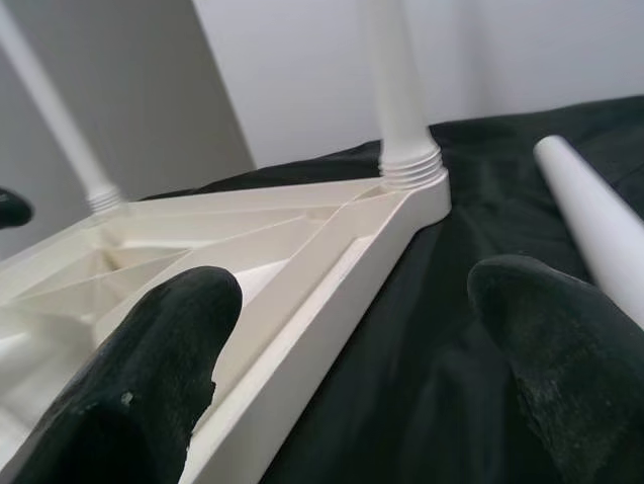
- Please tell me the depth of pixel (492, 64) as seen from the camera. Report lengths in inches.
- Its depth is about 17.4 in.
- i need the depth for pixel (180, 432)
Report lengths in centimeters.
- 7.1 cm, roughly.
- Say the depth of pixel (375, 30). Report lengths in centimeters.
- Depth: 28.5 cm.
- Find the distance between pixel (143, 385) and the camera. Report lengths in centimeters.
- Somewhere near 6.1 cm.
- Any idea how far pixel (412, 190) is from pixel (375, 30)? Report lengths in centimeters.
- approx 11.6 cm
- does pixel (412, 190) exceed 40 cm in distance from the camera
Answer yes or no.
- no
